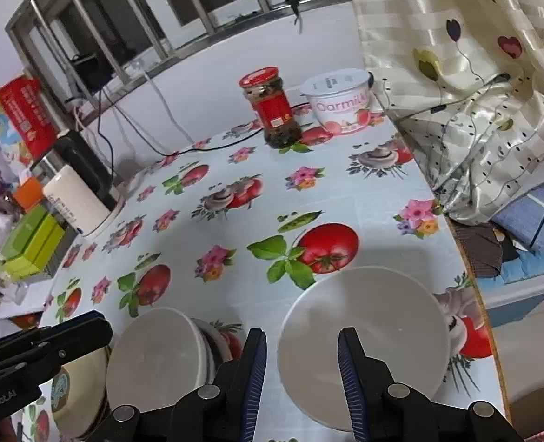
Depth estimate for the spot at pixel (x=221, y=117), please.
735 mm.
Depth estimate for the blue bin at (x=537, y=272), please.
421 mm.
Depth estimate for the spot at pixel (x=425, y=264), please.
236 mm.
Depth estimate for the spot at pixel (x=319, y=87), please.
425 mm.
